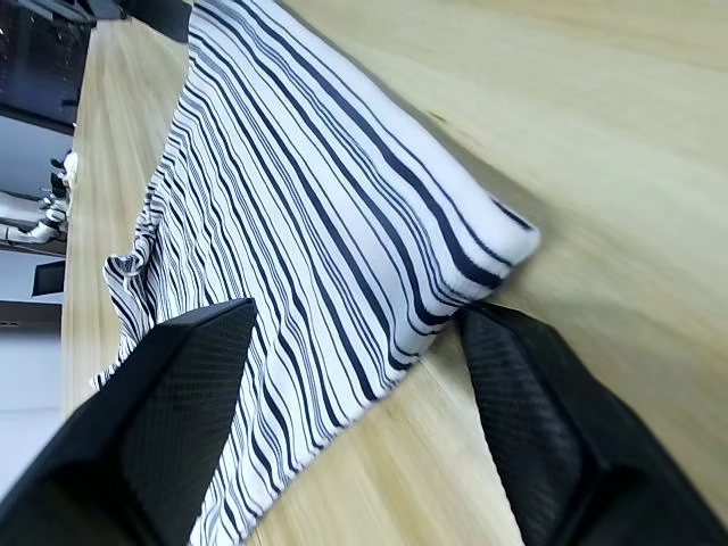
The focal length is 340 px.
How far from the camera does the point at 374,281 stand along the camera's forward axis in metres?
0.116

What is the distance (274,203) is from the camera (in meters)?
0.171

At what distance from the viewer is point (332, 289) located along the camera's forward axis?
132mm

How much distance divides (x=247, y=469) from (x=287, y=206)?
12.8 centimetres

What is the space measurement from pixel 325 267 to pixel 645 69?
4.16 inches

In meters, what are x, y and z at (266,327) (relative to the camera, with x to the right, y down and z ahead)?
(-0.047, 0.017, 0.165)

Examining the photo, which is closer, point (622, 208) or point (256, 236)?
point (622, 208)

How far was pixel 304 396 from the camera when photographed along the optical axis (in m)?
0.140

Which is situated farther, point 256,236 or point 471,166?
point 256,236

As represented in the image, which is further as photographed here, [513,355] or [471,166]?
[471,166]

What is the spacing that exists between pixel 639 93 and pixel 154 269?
0.342 meters

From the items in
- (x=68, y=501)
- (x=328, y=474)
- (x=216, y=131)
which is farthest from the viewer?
(x=216, y=131)

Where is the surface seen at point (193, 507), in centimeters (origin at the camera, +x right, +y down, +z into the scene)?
(-3.4, 4.3, 6.9)

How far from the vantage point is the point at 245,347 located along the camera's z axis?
0.095 m

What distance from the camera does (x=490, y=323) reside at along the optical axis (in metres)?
0.076

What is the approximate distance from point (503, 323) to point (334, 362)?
0.235ft

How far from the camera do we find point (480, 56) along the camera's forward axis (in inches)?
4.05

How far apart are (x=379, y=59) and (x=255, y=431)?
170 millimetres

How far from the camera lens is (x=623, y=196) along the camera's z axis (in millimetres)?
75

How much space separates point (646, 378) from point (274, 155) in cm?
17.1

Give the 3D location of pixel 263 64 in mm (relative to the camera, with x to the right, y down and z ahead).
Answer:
(-57, -127, 193)

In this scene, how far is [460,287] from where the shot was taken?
0.093 metres

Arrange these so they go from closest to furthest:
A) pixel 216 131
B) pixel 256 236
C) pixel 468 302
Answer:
pixel 468 302 → pixel 256 236 → pixel 216 131
